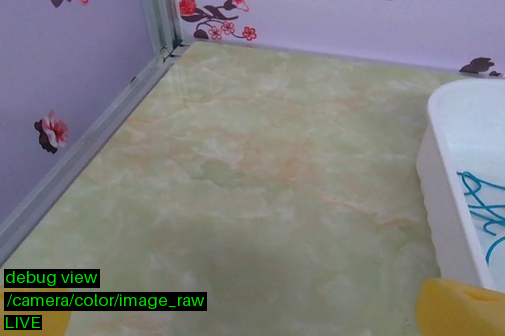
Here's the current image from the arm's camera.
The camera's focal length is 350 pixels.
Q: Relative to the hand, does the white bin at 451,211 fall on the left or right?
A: right
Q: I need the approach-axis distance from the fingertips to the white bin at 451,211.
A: 0.095 m
